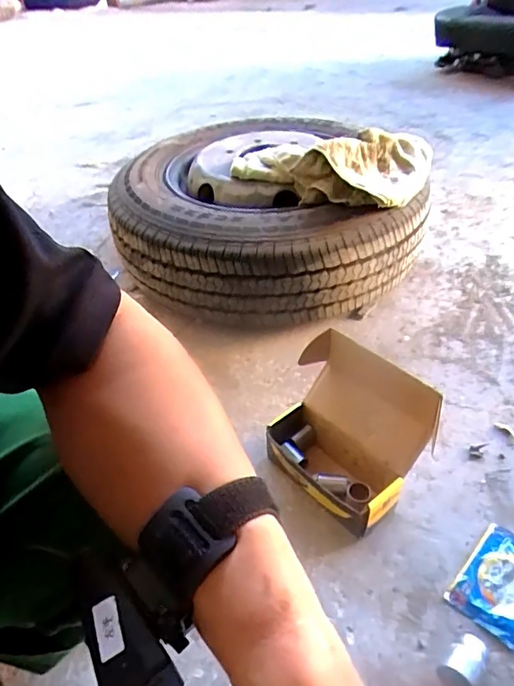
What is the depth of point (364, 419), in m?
0.571
